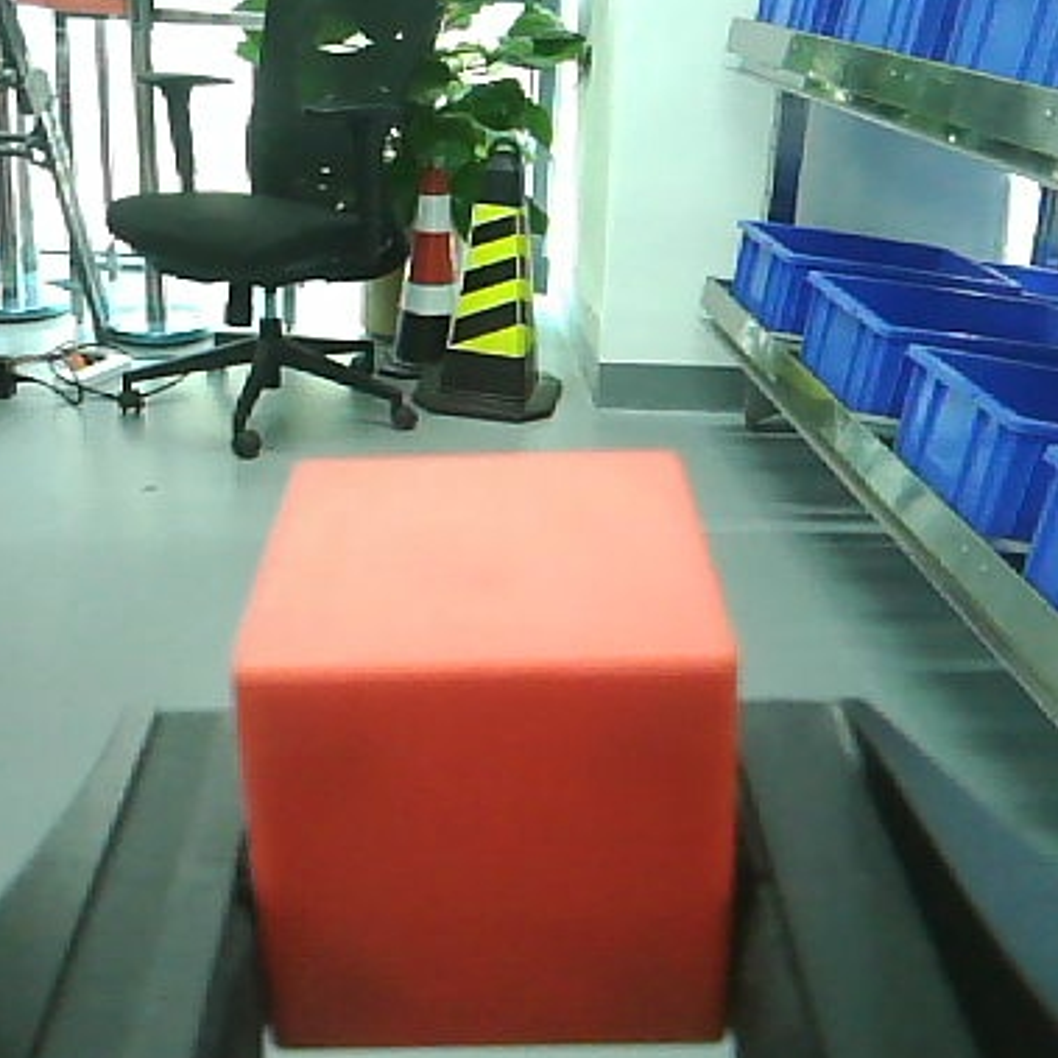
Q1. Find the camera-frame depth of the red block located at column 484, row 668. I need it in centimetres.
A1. about 8 cm

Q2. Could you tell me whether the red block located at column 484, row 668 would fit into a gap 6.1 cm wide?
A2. yes

